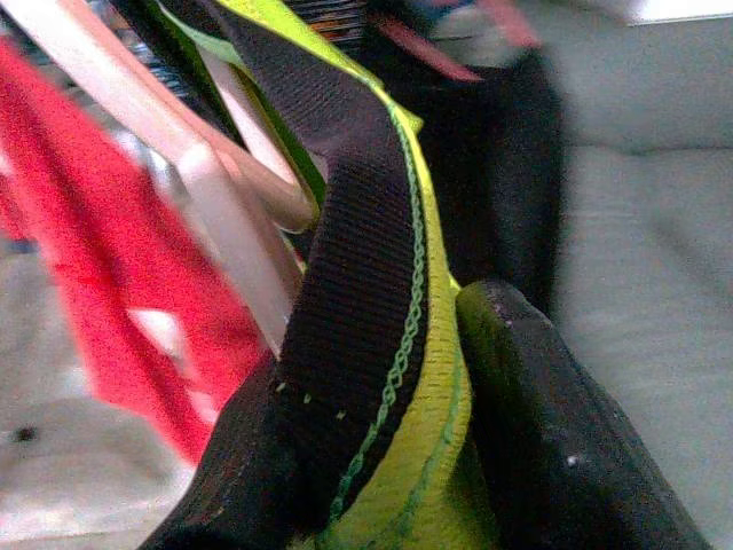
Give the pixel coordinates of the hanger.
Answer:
(219, 195)

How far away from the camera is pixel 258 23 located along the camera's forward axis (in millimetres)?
86

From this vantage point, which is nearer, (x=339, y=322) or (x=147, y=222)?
(x=339, y=322)

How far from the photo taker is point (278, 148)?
105mm

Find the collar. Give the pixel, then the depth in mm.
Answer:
[367, 298], 61 mm

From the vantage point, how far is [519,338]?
66mm

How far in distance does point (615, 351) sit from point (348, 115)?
474 millimetres

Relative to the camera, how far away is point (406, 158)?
69 millimetres

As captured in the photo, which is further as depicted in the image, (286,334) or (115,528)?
(115,528)

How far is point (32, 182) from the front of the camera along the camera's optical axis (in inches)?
15.08

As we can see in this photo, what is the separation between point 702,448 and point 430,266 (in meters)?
0.444

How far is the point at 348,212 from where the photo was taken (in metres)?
0.064

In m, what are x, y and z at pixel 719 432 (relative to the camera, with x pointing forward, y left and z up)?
(0.388, -0.301, -0.135)

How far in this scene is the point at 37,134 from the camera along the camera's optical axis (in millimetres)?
362

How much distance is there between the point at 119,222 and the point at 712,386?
54.4cm

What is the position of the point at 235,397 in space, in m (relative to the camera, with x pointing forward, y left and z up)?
(0.072, 0.020, -0.019)

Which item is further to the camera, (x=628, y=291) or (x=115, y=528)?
(x=115, y=528)

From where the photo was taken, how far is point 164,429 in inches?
21.08

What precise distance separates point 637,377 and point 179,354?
0.451 meters
